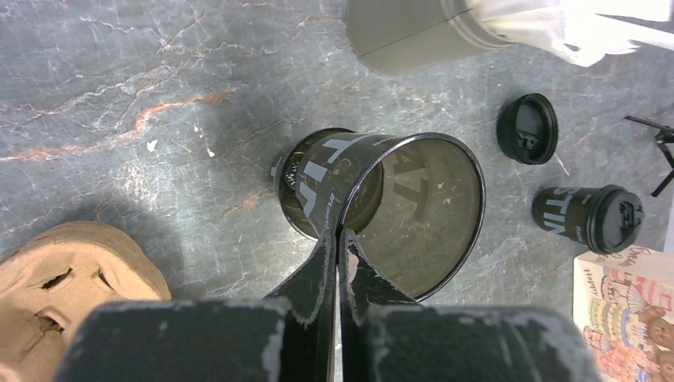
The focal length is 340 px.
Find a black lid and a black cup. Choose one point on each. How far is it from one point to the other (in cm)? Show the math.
Black lid: pixel (527, 121), depth ~ 45.3 cm
Black cup: pixel (593, 215), depth ~ 41.3 cm
Difference in the image plane ~ 13.5 cm
Depth difference = 45.3 - 41.3 = 4.0 cm
Distance = sqrt(difference in the image plane**2 + depth difference**2) = sqrt(13.5**2 + 4.0**2) = 14.1 cm
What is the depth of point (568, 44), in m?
0.181
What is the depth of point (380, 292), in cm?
8.1
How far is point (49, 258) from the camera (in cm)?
20.6
